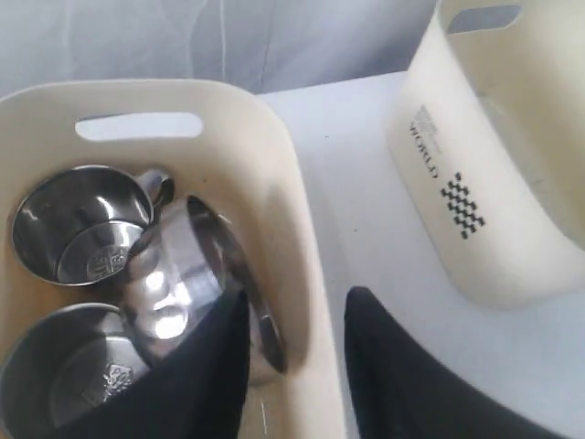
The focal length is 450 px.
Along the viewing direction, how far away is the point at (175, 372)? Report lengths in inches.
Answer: Around 3.0 in
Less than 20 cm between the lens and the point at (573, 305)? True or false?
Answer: False
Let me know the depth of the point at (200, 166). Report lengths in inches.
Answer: Around 13.3 in
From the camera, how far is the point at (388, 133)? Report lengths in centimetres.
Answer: Around 42.7 cm
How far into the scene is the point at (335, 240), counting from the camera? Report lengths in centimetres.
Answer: Around 39.9 cm
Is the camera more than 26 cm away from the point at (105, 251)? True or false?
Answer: True
